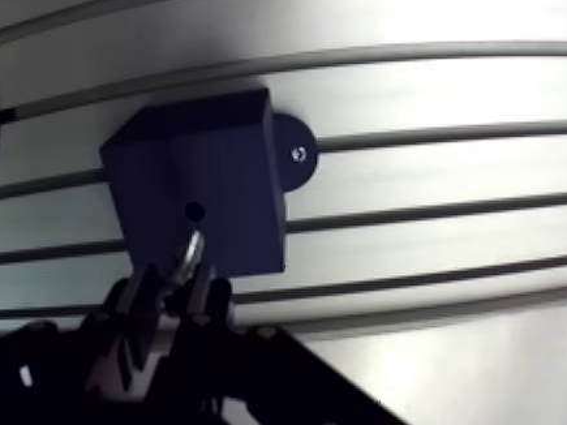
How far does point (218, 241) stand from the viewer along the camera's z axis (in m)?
0.233

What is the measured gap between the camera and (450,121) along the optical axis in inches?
10.93

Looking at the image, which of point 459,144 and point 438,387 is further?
point 438,387

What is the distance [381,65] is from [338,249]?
0.388 feet

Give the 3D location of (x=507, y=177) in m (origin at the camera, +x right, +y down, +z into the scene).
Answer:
(0.142, -0.023, 0.294)

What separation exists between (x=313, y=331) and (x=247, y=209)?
0.480ft

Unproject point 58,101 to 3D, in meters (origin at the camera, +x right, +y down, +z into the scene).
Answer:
(-0.138, -0.070, 0.281)

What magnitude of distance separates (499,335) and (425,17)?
0.751 feet

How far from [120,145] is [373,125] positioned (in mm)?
142

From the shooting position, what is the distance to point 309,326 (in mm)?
342

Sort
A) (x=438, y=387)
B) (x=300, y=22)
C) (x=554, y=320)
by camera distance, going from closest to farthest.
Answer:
(x=300, y=22)
(x=554, y=320)
(x=438, y=387)

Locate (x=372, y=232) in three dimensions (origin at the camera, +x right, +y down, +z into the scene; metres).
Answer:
(0.056, 0.012, 0.311)

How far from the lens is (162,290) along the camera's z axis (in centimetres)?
17.4

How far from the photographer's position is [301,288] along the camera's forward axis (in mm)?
339

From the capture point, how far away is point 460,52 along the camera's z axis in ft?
0.875

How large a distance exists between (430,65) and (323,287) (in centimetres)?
16.2

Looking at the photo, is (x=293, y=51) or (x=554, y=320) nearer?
(x=293, y=51)

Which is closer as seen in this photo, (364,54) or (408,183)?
(364,54)

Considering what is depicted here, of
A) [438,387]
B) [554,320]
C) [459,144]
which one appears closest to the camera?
[459,144]

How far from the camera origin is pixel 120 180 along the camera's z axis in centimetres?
21.9

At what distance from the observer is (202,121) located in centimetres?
22.6

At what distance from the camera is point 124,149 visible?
0.698 ft

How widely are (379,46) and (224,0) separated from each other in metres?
0.089
